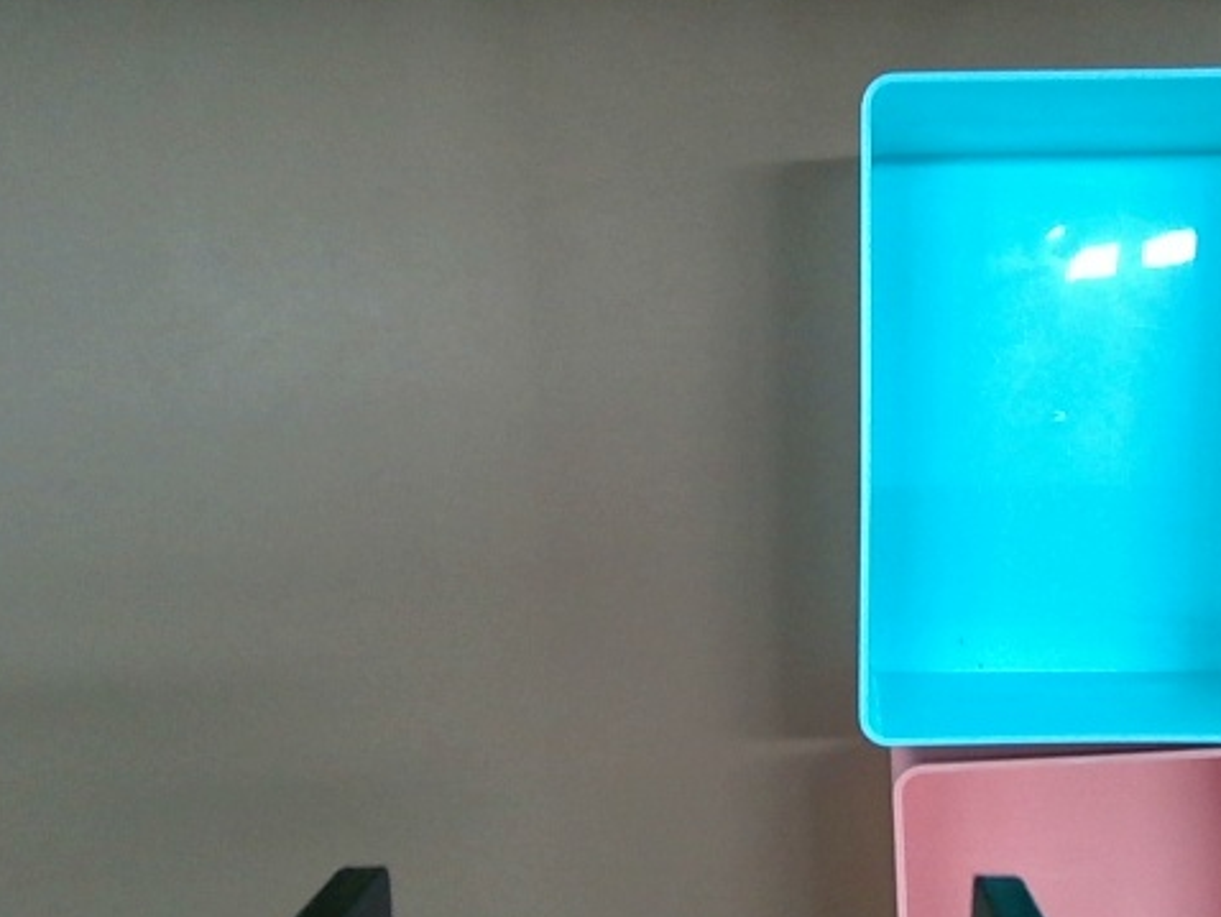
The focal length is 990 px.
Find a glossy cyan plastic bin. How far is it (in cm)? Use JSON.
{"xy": [1120, 264], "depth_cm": 55.6}
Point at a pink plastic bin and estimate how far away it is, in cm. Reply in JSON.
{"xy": [1199, 879], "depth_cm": 59.9}
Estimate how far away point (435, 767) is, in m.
0.601
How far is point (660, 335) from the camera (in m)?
0.564
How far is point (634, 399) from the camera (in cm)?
57.0
